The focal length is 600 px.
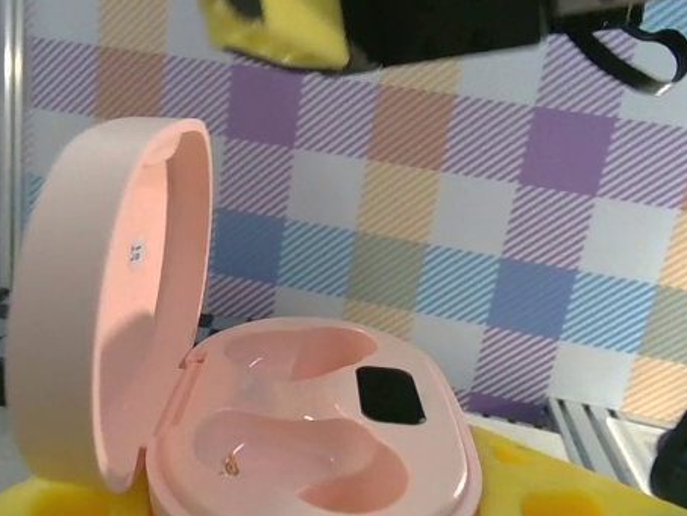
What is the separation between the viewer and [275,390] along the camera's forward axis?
0.078 meters

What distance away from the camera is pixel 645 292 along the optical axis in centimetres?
70.2

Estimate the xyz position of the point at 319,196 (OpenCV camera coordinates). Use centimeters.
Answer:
(-3.0, -7.5, 72.5)

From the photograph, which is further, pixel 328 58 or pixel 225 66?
pixel 225 66

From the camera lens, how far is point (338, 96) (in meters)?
0.691

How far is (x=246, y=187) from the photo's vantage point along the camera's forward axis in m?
0.734

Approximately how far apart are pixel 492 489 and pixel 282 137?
0.672 m

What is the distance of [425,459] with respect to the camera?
0.067 meters

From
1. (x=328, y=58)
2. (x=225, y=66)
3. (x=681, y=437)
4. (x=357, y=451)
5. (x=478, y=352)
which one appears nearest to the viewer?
(x=357, y=451)

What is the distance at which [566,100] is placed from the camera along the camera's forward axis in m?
0.661

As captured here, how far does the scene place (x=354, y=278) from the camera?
745 mm

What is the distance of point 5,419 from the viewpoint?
0.525 m

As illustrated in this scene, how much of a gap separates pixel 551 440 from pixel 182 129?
65.5cm

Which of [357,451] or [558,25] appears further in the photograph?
[558,25]

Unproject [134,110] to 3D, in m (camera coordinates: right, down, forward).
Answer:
(-0.263, -0.186, 0.728)

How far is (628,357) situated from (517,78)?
0.352 meters

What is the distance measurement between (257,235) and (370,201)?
15.0cm

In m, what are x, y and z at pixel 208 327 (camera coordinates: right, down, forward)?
(-0.157, 0.080, 0.687)

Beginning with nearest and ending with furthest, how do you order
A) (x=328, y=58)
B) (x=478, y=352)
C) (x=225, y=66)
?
(x=328, y=58), (x=225, y=66), (x=478, y=352)

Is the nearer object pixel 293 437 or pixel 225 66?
pixel 293 437

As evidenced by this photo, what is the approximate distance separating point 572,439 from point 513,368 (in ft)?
0.366

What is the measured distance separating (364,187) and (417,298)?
0.151 m

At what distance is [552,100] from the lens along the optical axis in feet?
2.175
